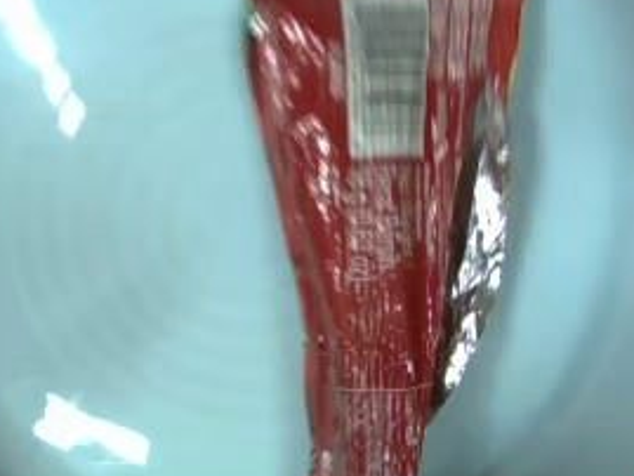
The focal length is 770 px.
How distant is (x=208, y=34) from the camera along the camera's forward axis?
158mm

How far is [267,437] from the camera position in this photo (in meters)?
0.174

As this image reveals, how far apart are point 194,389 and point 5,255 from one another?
54mm

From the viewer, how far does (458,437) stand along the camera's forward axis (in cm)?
16.9

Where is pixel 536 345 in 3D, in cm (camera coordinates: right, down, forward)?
(4.4, 2.2, 16.3)

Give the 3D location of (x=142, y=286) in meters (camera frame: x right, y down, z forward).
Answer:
(-0.040, 0.011, 0.170)

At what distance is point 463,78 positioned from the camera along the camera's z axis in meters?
0.145

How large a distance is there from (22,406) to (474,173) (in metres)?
0.117

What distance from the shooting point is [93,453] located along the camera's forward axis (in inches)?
7.04

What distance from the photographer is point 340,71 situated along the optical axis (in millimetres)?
144

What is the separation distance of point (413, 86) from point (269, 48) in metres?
0.028

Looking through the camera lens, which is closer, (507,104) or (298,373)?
(507,104)

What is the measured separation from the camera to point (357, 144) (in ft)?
0.473

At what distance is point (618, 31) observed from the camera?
143mm

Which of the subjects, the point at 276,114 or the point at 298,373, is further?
the point at 298,373

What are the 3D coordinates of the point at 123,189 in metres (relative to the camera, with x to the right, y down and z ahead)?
(-0.043, -0.011, 0.166)

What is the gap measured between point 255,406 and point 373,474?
3.4 centimetres

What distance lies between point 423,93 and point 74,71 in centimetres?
7.5

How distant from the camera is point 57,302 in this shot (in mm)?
172

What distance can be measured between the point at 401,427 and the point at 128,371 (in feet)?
0.214
